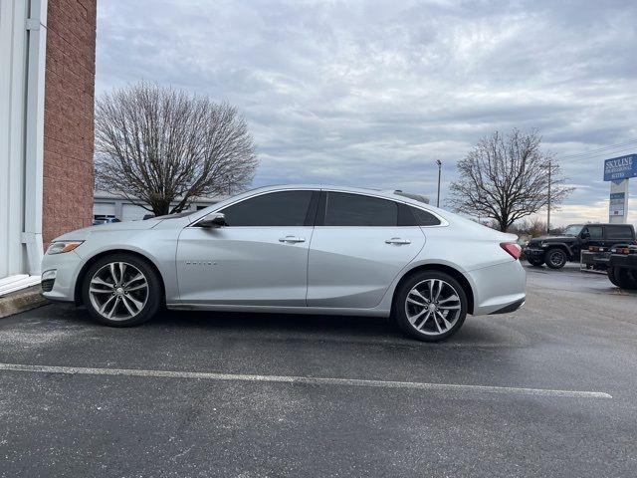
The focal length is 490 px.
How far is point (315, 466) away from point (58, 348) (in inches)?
112

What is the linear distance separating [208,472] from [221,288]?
266cm

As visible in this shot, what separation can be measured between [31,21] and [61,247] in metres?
3.67

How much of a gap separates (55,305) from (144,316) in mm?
1778

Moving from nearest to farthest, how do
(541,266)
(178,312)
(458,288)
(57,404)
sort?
(57,404) → (458,288) → (178,312) → (541,266)

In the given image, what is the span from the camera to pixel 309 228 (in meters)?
5.07

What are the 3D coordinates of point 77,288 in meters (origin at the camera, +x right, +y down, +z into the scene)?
(-2.49, 0.51, 5.10)

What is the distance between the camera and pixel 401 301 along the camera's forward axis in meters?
4.97

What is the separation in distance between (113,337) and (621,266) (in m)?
11.8

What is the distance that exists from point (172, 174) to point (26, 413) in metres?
27.8

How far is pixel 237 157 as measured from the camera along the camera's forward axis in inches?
1177

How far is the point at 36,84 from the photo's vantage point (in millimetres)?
6770

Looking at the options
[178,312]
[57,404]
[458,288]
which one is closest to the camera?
[57,404]

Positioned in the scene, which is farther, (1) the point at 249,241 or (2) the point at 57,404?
(1) the point at 249,241

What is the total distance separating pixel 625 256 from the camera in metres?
11.9

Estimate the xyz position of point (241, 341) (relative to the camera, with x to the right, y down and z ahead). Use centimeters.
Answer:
(-74, 98, 477)

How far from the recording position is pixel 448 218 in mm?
5203

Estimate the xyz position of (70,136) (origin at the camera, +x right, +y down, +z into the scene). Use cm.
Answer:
(-422, -173, 841)

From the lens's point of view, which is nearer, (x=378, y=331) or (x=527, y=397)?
(x=527, y=397)

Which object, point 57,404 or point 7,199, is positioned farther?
point 7,199

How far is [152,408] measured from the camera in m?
3.16

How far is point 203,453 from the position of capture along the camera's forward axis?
8.69 feet

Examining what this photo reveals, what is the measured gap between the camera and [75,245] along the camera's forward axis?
16.7 ft
